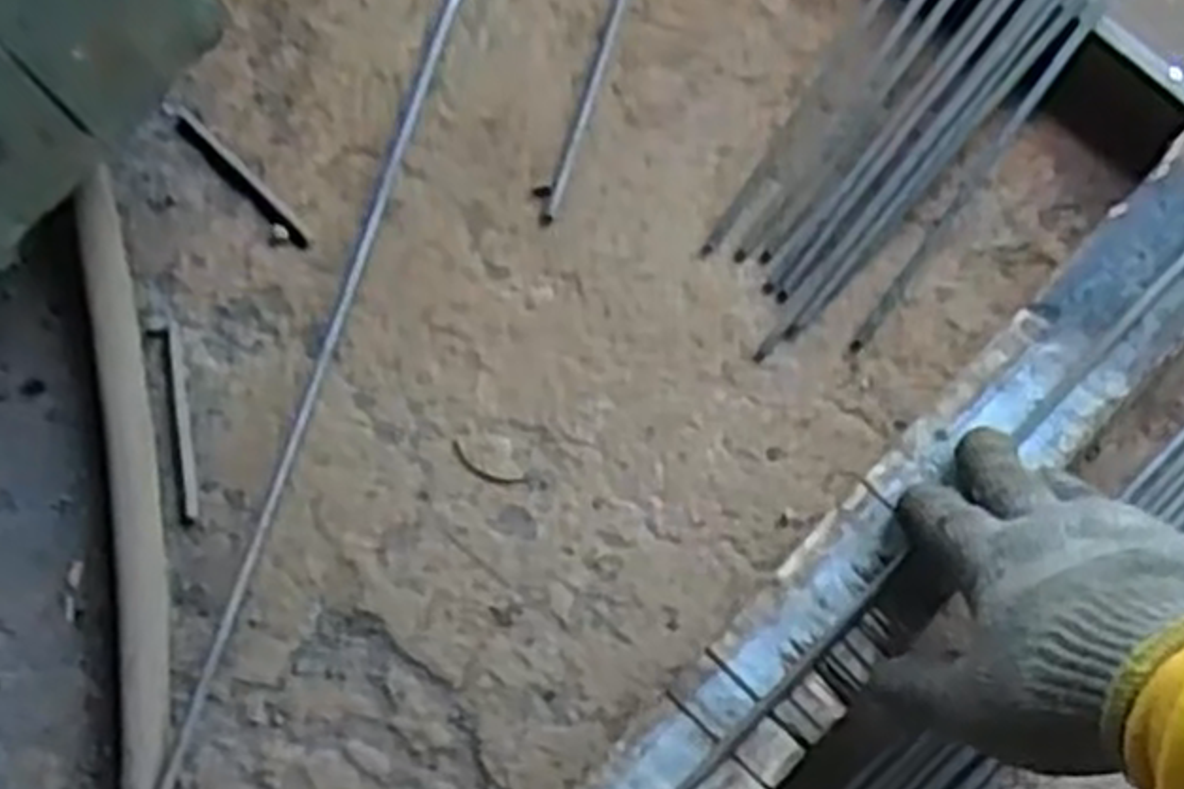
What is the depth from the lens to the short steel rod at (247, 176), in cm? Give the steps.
Edge pixels: (173, 109), (310, 246)
Actual size across the line of sight ≈ 8.8 cm
Size in pixels = √((310 − 173)² + (246 − 109)²) = 194 px
Focal length ≈ 1440 px
Depth = focal length × actual size ÷ size in pixels = 1440 × 8.8 ÷ 194 = 65.3 cm
